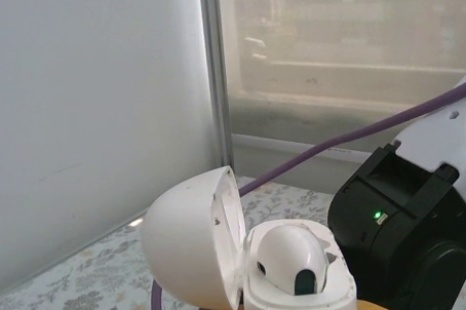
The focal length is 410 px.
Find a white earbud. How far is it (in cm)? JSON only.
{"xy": [292, 259], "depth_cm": 7.2}
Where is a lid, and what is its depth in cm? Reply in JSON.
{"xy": [194, 227], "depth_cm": 7.4}
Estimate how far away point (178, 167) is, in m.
0.957
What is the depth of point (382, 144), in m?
0.883
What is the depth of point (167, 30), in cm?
85.2
